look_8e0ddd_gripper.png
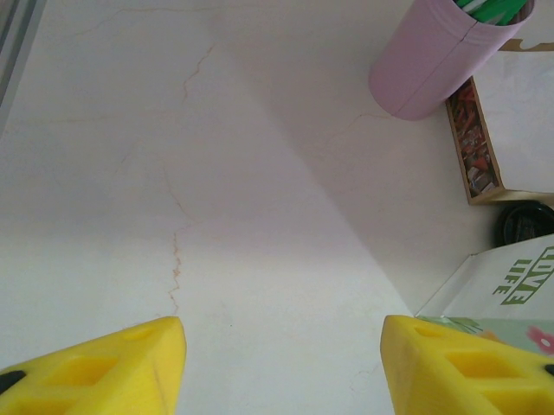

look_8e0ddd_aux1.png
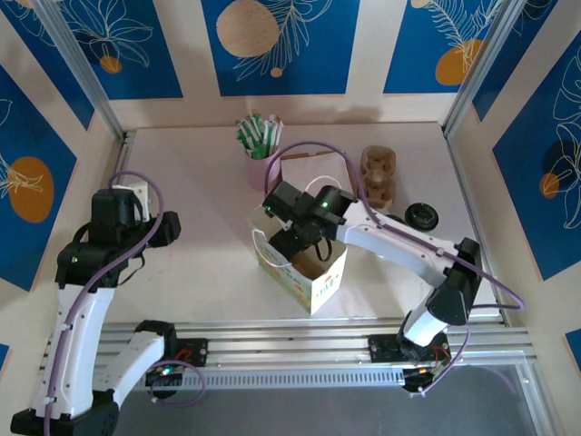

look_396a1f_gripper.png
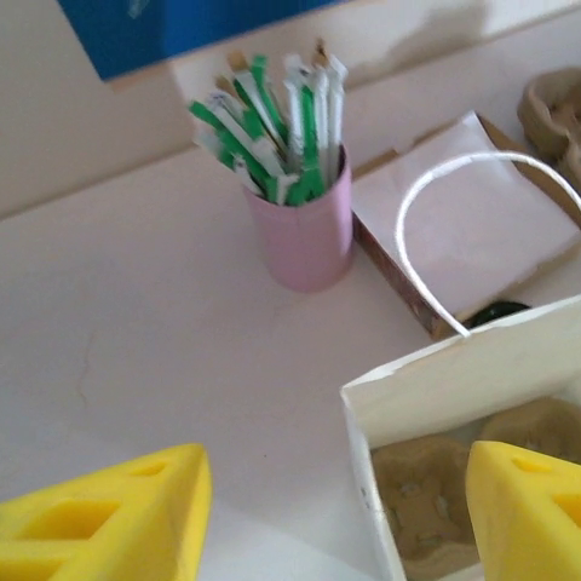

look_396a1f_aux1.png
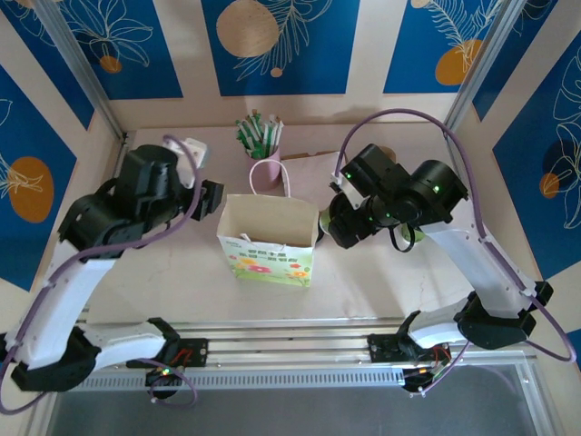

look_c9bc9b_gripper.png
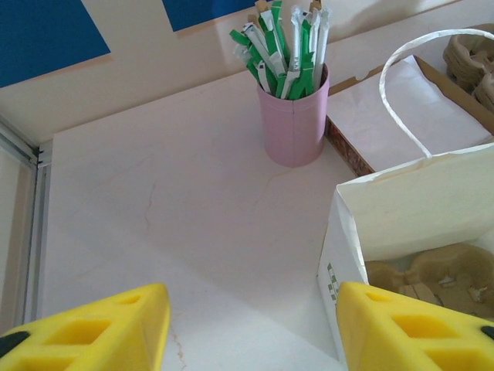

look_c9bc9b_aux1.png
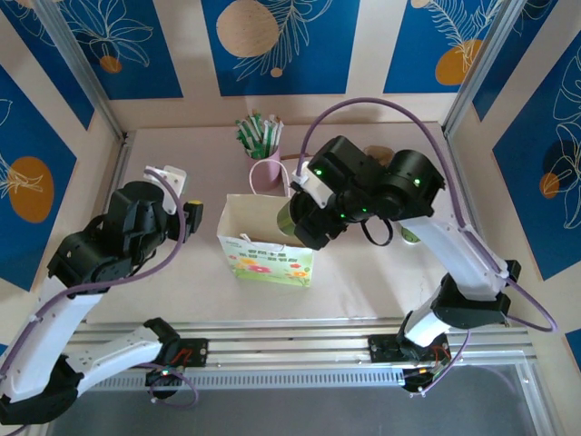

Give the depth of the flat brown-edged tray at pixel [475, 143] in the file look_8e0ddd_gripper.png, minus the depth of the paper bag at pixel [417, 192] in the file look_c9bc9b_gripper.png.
165 mm.
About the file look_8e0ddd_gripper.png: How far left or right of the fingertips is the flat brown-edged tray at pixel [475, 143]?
Right by 238 mm.
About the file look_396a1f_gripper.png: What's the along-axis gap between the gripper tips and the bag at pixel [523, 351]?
178 mm.
